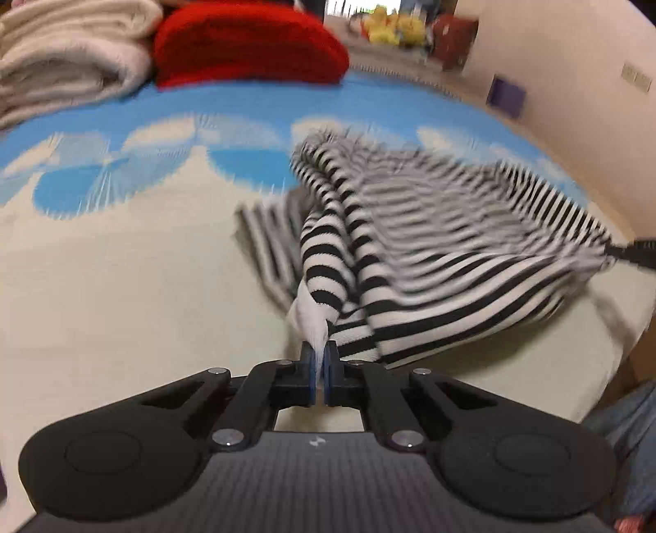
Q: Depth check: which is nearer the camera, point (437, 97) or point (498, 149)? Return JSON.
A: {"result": "point (498, 149)"}
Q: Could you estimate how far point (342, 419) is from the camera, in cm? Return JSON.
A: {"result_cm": 19.5}
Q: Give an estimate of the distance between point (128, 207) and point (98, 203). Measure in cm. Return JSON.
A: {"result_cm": 5.2}
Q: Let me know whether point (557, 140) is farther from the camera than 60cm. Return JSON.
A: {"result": true}
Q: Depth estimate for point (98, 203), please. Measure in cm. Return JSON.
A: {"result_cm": 30.8}
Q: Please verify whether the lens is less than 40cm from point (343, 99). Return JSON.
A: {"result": false}
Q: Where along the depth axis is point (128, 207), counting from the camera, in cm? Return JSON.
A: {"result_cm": 31.3}
